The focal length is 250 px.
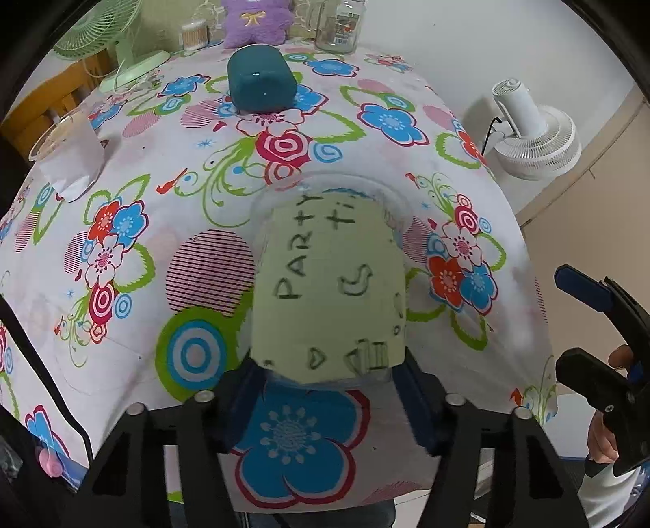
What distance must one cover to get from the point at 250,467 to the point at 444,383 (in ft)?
0.409

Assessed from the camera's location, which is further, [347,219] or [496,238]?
[496,238]

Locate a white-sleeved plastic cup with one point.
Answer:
[69, 155]

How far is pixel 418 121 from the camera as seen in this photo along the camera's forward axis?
0.239 meters

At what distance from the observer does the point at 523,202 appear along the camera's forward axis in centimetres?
89.4

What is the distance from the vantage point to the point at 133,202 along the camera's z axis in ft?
0.484

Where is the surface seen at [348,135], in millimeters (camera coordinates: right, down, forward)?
(20, -138, 202)

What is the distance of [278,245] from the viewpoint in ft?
0.277

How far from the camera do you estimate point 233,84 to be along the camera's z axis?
6.41 inches

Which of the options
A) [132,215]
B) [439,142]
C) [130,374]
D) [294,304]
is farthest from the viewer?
[439,142]

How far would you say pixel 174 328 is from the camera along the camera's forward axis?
0.406ft

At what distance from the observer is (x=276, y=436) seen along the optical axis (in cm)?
11.2

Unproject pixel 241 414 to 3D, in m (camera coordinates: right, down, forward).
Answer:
(-0.030, 0.045, 0.075)

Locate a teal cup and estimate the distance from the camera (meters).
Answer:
(261, 80), 0.162 meters

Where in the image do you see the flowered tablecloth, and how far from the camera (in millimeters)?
(171, 169), 163 millimeters

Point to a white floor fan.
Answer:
(531, 134)

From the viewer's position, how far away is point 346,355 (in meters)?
0.075

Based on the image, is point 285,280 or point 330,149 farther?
point 330,149

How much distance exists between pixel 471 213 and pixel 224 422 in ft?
0.762

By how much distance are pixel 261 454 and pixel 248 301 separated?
0.284ft

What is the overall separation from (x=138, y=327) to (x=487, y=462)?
0.837 ft
